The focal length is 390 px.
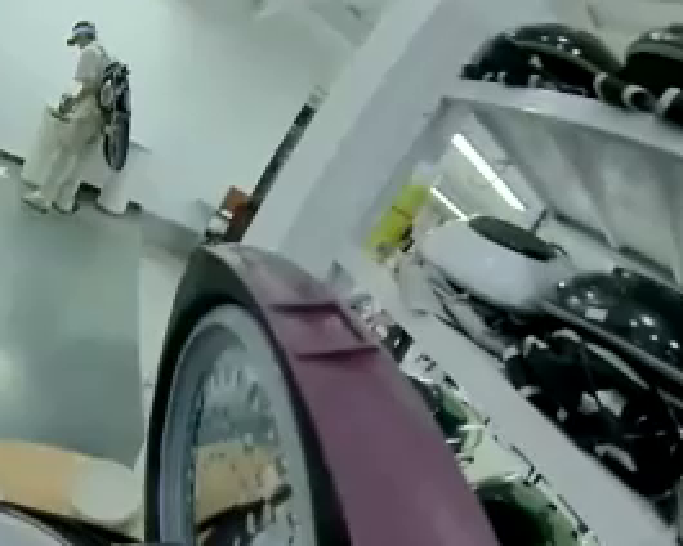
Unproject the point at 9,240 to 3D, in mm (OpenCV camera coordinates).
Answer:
(-2284, -323, 2284)

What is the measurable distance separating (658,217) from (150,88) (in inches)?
171.38

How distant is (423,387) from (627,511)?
62.9 cm

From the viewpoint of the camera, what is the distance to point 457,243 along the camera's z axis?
66.7cm

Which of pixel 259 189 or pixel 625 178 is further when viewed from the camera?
pixel 259 189

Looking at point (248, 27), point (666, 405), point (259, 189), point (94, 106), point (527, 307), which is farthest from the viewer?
point (259, 189)

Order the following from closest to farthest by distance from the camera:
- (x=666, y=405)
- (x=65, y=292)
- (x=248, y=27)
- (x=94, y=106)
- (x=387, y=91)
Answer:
(x=666, y=405), (x=387, y=91), (x=65, y=292), (x=94, y=106), (x=248, y=27)

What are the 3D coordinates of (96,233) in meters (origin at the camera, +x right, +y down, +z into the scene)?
(-2.134, -0.418, 3.173)

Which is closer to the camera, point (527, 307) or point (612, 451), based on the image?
point (612, 451)

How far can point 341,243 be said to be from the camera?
0.89 metres

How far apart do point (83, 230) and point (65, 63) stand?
1.70 m

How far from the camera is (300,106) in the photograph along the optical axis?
4.38m

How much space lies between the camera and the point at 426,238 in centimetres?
71.7

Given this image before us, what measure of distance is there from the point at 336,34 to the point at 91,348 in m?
2.95

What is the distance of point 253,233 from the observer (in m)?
1.01

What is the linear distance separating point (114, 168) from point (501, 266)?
373.3cm

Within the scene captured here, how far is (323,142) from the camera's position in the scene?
0.89 m

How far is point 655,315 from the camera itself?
40.3 cm

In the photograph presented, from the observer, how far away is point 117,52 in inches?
135.79

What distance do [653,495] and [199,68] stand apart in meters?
4.60

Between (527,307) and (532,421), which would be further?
(527,307)

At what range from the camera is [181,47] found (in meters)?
3.67

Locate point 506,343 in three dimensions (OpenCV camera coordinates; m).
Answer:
(0.278, 0.112, 0.615)
